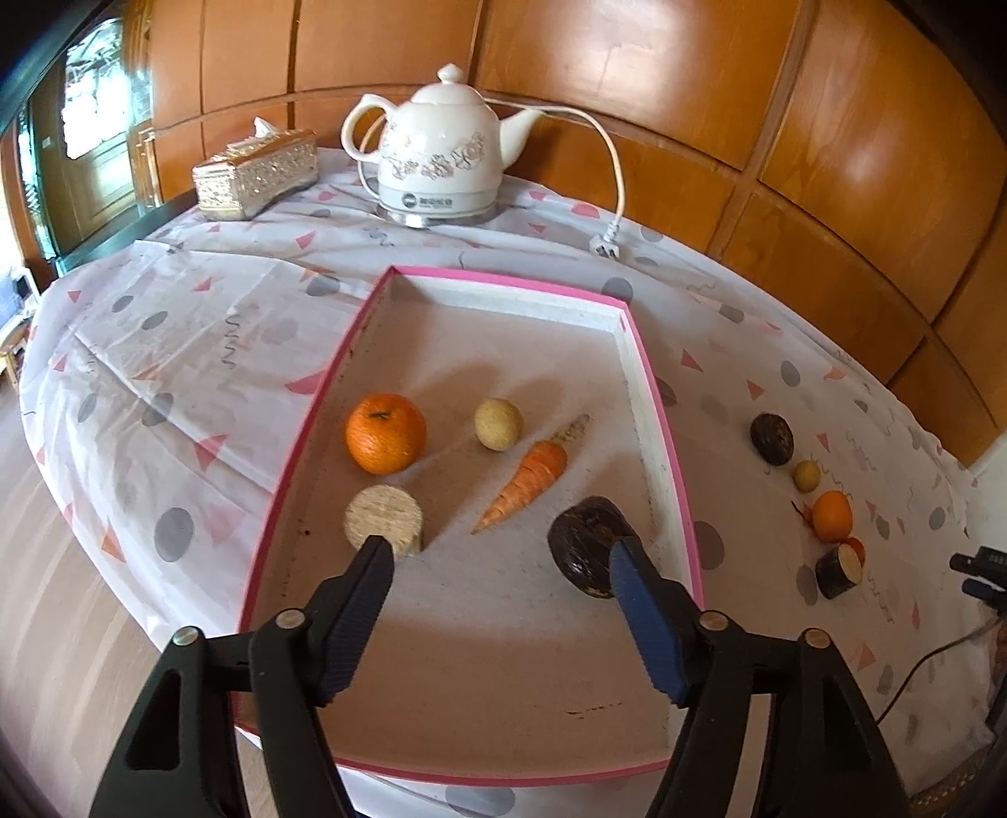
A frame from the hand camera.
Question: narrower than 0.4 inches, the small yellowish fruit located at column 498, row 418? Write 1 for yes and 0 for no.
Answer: 0

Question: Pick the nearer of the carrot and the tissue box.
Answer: the carrot

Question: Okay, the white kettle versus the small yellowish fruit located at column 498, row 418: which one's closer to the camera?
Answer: the small yellowish fruit

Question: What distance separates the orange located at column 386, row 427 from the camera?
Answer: about 7 inches

